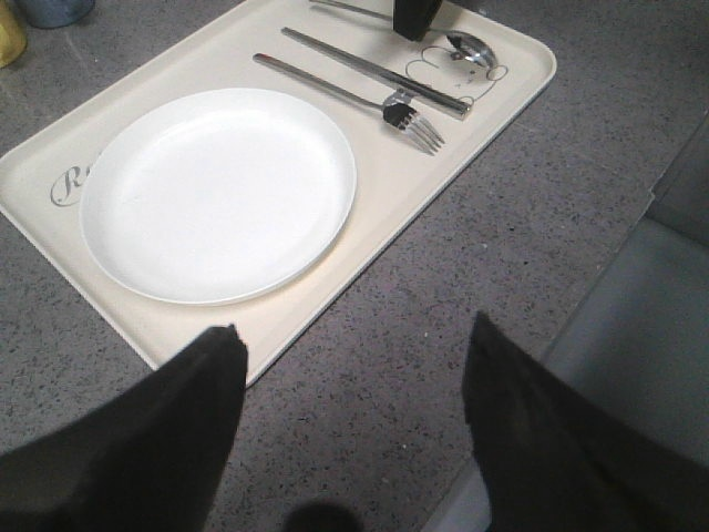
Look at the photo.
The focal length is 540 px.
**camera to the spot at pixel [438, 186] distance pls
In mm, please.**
374

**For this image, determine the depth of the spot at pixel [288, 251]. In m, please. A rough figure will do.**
0.35

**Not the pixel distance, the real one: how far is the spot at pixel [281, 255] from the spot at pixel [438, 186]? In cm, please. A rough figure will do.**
12

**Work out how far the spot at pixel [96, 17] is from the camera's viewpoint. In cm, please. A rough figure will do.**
52

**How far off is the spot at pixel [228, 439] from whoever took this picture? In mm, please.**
109

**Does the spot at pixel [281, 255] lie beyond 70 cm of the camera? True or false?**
False

